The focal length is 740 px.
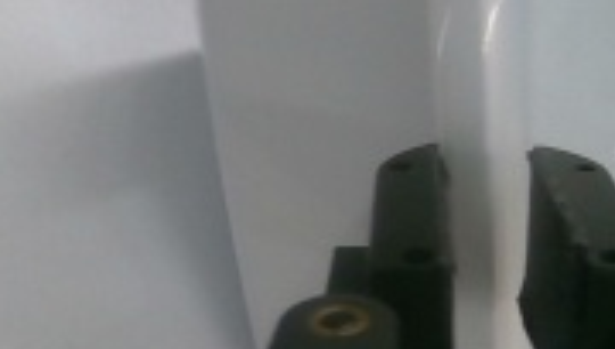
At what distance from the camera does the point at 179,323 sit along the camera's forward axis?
6.17 inches

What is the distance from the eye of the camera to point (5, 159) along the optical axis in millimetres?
148

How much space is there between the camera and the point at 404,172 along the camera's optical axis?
0.106 m

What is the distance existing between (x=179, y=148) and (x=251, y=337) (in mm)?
45

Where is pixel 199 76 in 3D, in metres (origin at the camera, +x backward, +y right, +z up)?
(-0.183, -0.024, 0.023)

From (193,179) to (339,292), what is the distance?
0.299ft

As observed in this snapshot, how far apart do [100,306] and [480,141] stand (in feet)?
0.261

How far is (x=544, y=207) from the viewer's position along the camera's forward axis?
3.84 inches

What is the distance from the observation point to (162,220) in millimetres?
163

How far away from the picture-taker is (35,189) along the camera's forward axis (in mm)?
149

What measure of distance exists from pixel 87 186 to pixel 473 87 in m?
0.081

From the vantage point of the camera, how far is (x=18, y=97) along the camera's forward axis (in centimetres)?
15.4

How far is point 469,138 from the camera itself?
11.8cm

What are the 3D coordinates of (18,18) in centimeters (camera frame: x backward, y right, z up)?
(-16.0, -5.6, 3.0)

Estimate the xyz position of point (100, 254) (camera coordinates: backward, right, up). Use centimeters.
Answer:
(-15.2, -3.9, -1.6)

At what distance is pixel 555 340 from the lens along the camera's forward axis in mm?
84

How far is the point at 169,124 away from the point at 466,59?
80 millimetres
